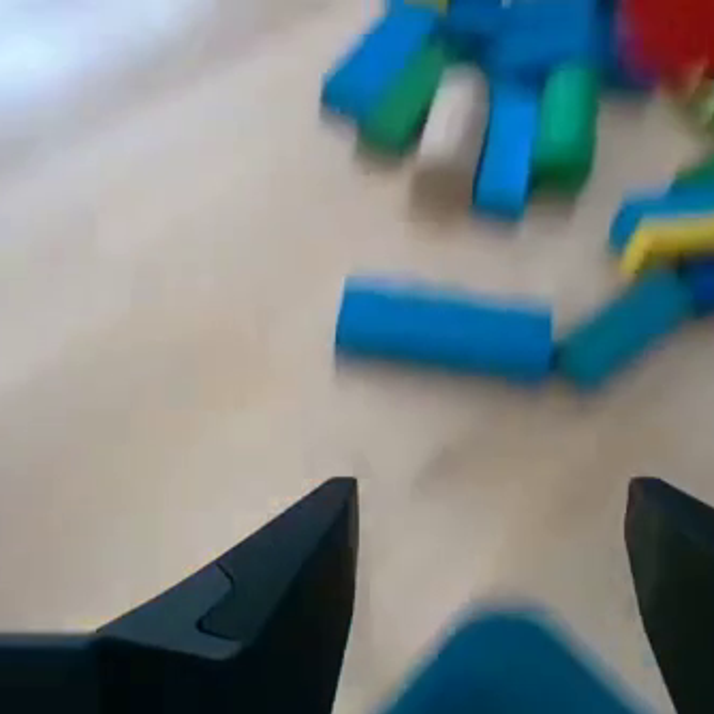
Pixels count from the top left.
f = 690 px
Does the blue bar located at x=426, y=323 fit in 0.95 in of space side to side? Write 1 for yes and 0 for no. -> 0
Quick question, how long is the blue bar located at x=426, y=323? No need to be exact. -> It's about 4 in long.
Looking at the green bar located at x=563, y=152, how wide is it? No need to be exact. -> 1 in wide.
